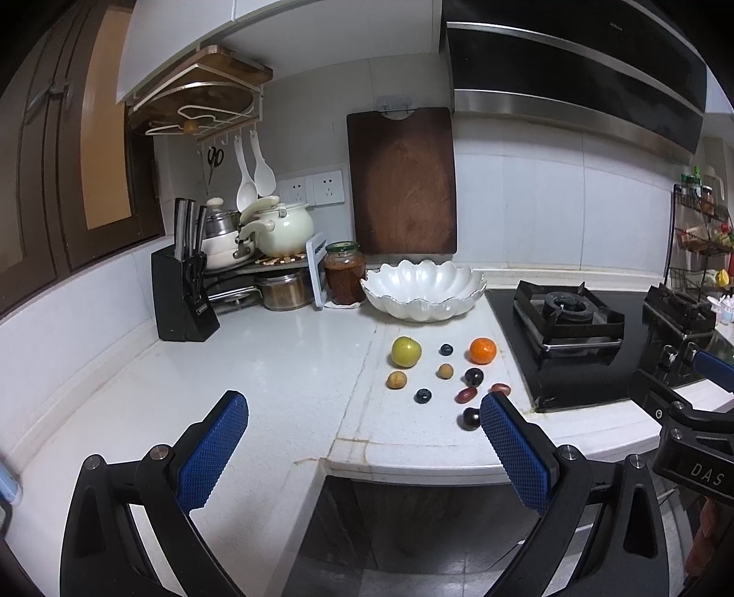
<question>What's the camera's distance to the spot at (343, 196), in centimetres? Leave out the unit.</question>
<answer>71.6</answer>
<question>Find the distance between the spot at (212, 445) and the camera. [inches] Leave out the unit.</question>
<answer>3.0</answer>
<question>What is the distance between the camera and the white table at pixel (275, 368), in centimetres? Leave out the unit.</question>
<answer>47.1</answer>
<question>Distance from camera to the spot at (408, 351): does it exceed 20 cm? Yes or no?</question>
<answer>yes</answer>
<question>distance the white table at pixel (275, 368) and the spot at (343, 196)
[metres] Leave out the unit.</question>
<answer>0.488</answer>
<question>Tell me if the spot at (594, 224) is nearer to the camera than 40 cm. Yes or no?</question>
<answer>no</answer>
